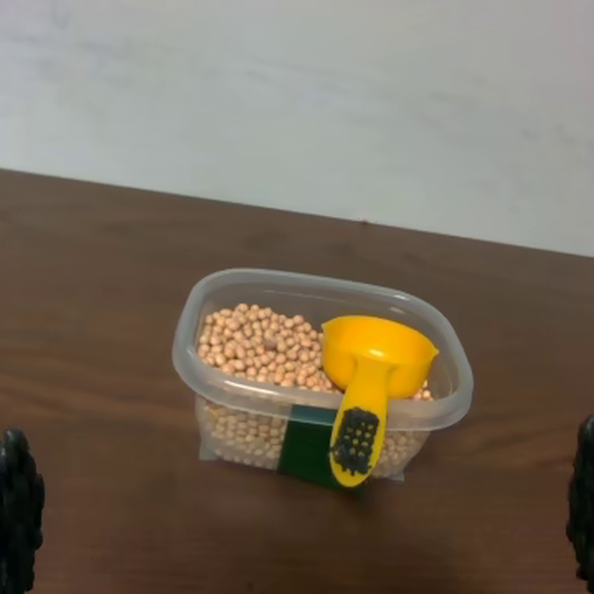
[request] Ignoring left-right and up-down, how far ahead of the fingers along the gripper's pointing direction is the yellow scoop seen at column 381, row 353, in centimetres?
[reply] 18.8 cm
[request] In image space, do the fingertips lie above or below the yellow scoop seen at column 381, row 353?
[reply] below
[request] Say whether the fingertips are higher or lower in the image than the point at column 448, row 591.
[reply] higher
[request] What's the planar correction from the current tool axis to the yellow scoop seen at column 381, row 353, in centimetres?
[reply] right 4.8 cm and down 8.4 cm
